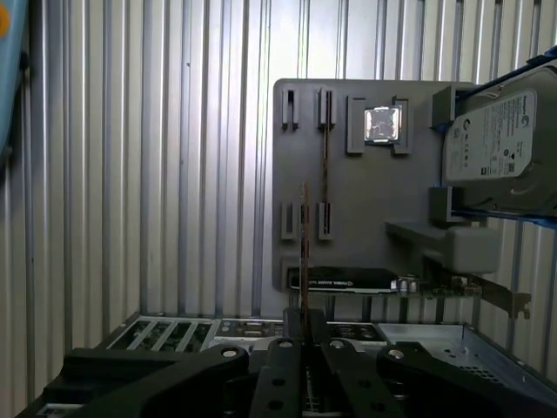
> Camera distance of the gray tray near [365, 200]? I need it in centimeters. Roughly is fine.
Somewhere near 35 cm.
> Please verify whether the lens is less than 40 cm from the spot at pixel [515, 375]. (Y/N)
Y.
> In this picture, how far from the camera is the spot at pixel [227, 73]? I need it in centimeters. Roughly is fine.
Around 34 cm.
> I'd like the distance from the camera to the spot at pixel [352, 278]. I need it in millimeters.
Looks like 284 mm.
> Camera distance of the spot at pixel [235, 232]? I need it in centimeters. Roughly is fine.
Around 35 cm.
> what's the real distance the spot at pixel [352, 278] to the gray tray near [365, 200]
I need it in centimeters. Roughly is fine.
approx 10 cm
